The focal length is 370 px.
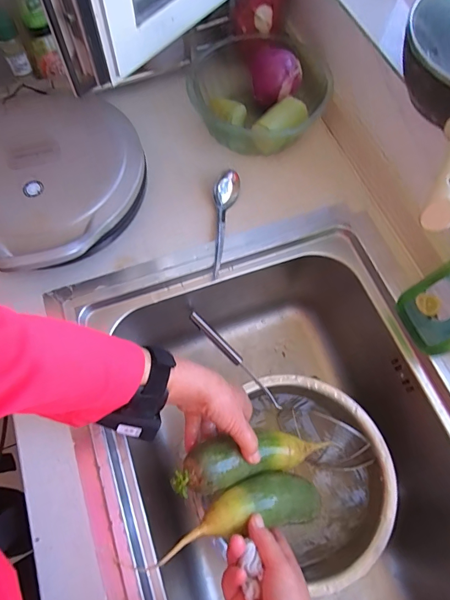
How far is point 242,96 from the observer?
2.216 feet

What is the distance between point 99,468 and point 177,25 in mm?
520

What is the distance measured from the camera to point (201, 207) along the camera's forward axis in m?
0.584

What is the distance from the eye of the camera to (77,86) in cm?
43.5

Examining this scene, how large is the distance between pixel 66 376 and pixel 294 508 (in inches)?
11.48

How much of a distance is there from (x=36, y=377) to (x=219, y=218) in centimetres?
37.5

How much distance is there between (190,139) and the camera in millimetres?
633

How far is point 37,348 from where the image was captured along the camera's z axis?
26.0 centimetres

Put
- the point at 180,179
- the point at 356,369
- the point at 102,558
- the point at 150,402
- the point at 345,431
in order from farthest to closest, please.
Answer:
the point at 356,369
the point at 180,179
the point at 345,431
the point at 102,558
the point at 150,402

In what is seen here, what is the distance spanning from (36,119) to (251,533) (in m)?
0.590

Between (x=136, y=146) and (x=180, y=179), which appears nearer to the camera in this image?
(x=136, y=146)

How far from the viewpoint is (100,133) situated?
0.496m

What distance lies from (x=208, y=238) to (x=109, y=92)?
334mm

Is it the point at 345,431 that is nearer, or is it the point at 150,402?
the point at 150,402

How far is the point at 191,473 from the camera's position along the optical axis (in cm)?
39.0

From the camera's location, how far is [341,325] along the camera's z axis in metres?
0.687

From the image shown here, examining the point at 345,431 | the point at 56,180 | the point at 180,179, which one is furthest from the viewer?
the point at 180,179

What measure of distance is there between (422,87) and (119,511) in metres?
0.567

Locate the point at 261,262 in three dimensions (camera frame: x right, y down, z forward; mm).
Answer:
(53, -55, 555)

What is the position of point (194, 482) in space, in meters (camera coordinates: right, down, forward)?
(-0.032, 0.190, 0.388)

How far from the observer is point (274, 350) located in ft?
2.307

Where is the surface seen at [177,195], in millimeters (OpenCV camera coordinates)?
(-77, -169, 602)

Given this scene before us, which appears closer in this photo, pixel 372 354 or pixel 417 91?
pixel 417 91
